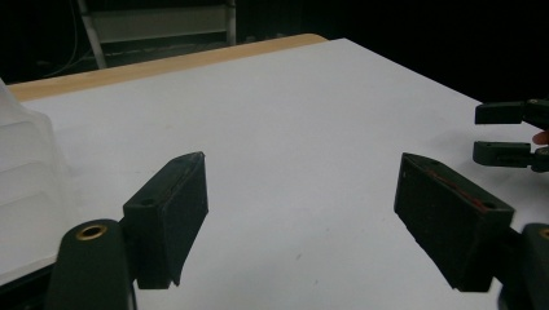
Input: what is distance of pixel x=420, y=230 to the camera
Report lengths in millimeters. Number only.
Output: 87
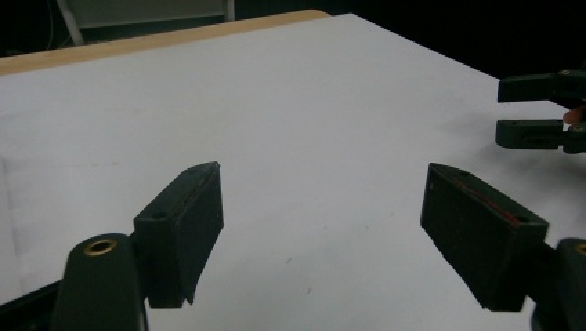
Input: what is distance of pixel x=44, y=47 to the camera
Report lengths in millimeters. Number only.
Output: 1359
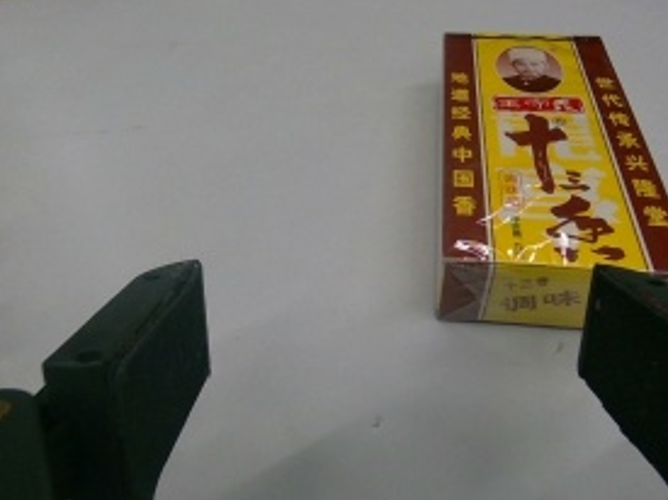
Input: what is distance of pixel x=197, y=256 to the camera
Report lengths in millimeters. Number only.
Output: 162
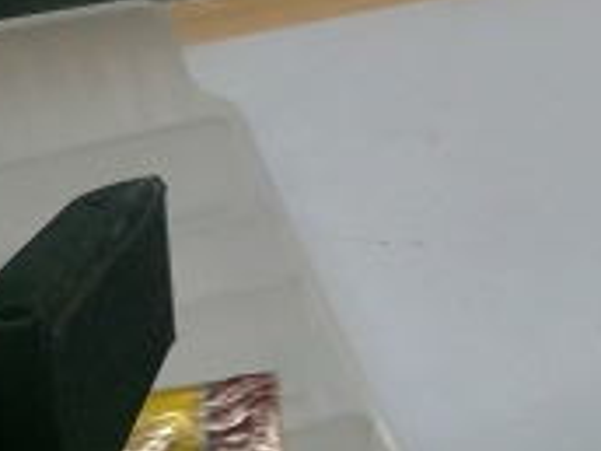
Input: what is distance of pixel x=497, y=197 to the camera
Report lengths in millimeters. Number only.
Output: 325
